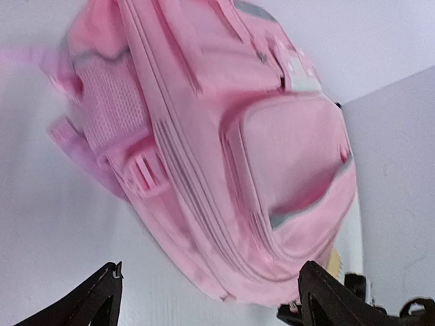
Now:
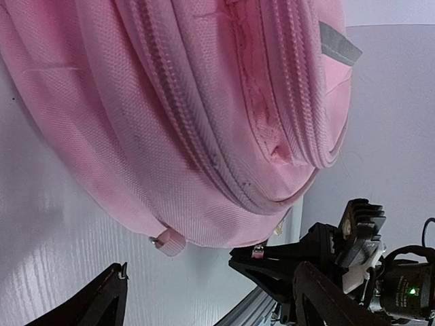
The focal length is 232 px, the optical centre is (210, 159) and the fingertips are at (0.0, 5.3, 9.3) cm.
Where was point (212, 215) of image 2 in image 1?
[249, 287]
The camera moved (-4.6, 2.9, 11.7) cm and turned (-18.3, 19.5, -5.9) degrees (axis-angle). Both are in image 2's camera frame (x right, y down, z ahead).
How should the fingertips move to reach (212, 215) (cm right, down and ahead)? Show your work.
Match in image 1: (249, 287)
Lens distortion: too large to triangulate
Estimated depth ~ 9.2 cm
Right of the camera = (x - centre x) * depth / focal length = (212 - 210) * 9.2 / 232 = 0.1 cm
Down from the camera = (y - centre y) * depth / focal length = (215 - 159) * 9.2 / 232 = 2.2 cm
Offset = (right, down, depth) - fingertips = (0.1, 2.2, 9.2) - (0.0, 5.3, 9.3) = (0.1, -3.1, -0.1) cm
Between the fingers? no
